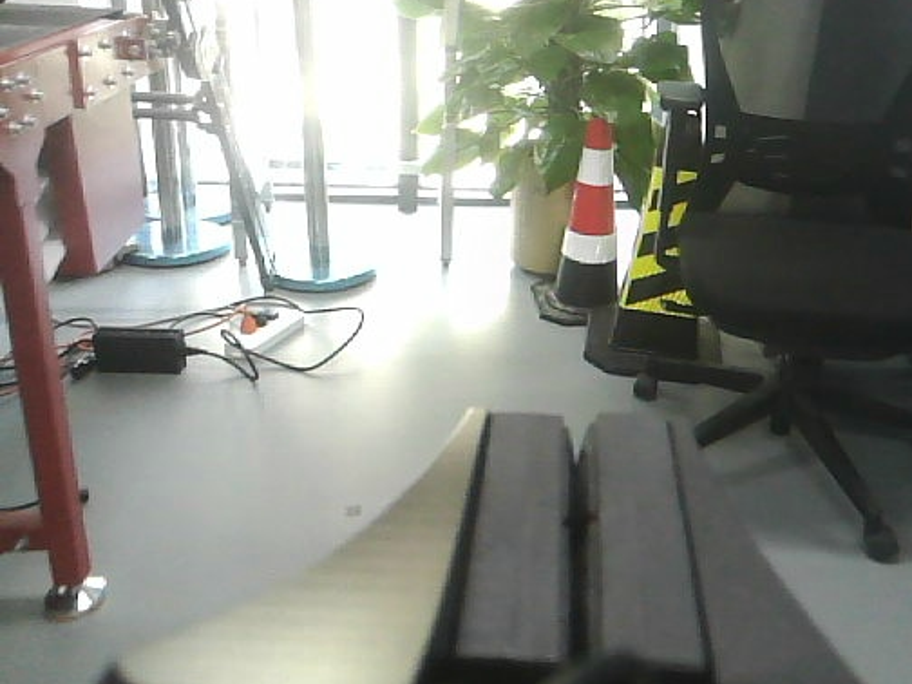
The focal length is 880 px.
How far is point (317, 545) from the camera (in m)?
1.398
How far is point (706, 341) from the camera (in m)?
2.042
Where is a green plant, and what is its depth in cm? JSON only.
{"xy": [556, 55], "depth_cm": 215.6}
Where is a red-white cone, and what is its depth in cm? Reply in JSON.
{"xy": [585, 285], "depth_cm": 222.7}
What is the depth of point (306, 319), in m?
2.145
